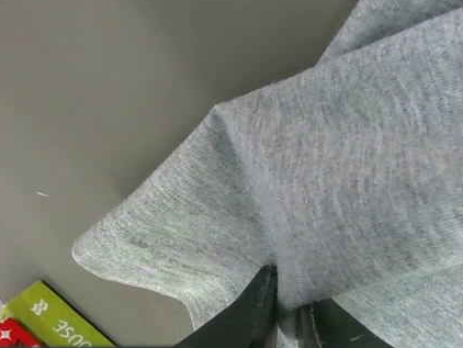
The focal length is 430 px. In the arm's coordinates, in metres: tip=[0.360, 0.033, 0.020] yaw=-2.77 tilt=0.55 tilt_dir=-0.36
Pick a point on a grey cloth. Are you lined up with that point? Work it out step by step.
Grey cloth: at (429, 179)
Going straight down, the gripper lands at: (290, 270)
Offset right in the image ≈ 0.043 m
Offset up in the image ≈ 0.047 m
Image right, in the arm's axes = (cos(yaw), sin(yaw)) = (cos(-2.77), sin(-2.77)) = (-0.932, -0.363)
Image up, in the arm's axes = (-sin(yaw), cos(yaw)) = (0.363, -0.932)
Move = offset right × image right + offset up × image up = 0.043 × (-0.932, -0.363) + 0.047 × (0.363, -0.932) = (-0.023, -0.059) m
New position = tip + move = (0.360, 0.033) + (-0.023, -0.059) = (0.337, -0.026) m
Distance to move = √((-0.023)² + (-0.059)²) = 0.063 m
Lined up (within 0.02 m)? 0.063 ≥ 0.02, so no
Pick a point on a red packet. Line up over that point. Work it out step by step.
Red packet: at (8, 333)
Going straight down, the gripper lands at: (290, 270)
Offset right in the image ≈ -0.129 m
Offset up in the image ≈ -0.051 m
Image right, in the arm's axes = (cos(yaw), sin(yaw)) = (cos(-2.77), sin(-2.77)) = (-0.932, -0.363)
Image up, in the arm's axes = (-sin(yaw), cos(yaw)) = (0.363, -0.932)
Move = offset right × image right + offset up × image up = -0.129 × (-0.932, -0.363) + (-0.051) × (0.363, -0.932) = (0.102, 0.094) m
New position = tip + move = (0.360, 0.033) + (0.102, 0.094) = (0.462, 0.127) m
Distance to move = √(0.102² + 0.094²) = 0.139 m
Lined up already (within 0.02 m)? 0.139 ≥ 0.02, so no
